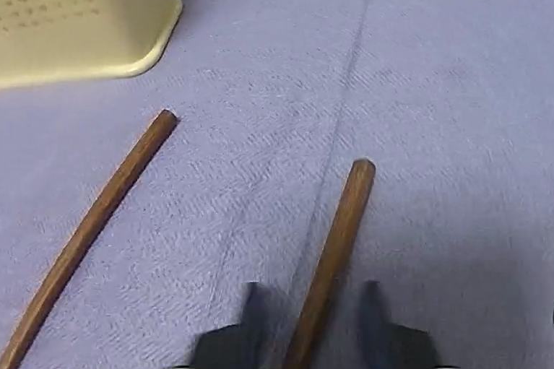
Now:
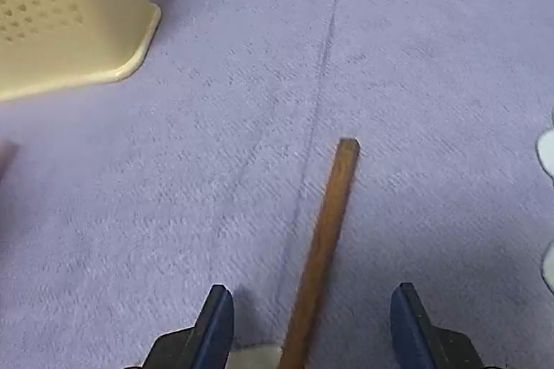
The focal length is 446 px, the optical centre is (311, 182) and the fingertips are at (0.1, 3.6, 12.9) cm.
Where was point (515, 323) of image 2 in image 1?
[521, 367]
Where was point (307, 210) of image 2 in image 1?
[319, 233]
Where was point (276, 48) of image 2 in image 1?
[300, 55]
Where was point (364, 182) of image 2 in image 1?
[381, 209]
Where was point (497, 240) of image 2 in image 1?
[510, 280]
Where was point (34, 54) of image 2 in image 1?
[47, 43]
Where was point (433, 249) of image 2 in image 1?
[443, 285]
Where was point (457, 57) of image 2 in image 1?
[486, 81]
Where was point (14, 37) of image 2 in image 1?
[28, 24]
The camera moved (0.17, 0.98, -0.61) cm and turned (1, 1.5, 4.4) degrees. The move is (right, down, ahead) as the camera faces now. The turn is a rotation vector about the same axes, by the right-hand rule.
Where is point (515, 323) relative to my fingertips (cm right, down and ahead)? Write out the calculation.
In image 1: (521, 367)
Lens distortion: too large to triangulate
Estimated depth ≈ 11.9 cm
Right of the camera ≈ 6.1 cm
Down from the camera ≈ 4.2 cm
From the fingertips = (right, down, depth) − fingertips = (6.1, 4.2, 11.9) − (0.1, 3.6, 12.9) = (6.0, 0.6, -1.0) cm
Would closing now pinch that exact spot? no
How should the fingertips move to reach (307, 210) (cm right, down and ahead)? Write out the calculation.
In image 1: (319, 233)
Lens distortion: small
With the camera's turn undone = (319, 233) rotated by (-1, -1.5, -4.4) degrees = (312, 241)
Parallax in y = 241 − 210 = 31 px
Pixels from centre = 241 − 182 = 59 px
Depth = (focal length × move down − pixels from centre × move ahead) / parallax = (446 × 0.98 − 59 × (-0.61)) / 31 = (437.08 − (-35.99)) / 31 = 473.07 / 31 = 15.3 cm
Right of the camera = (x − centre x) × depth / focal length = (307 − 311) × 15.3 / 446 = -0.1 cm
Down from the camera = (y − centre y) × depth / focal length = (210 − 182) × 15.3 / 446 = 1.0 cm
From the fingertips = (right, down, depth) − fingertips = (-0.1, 1.0, 15.3) − (0.1, 3.6, 12.9) = (-0.2, -2.6, 2.4) cm
Would closing now pinch that exact spot? no
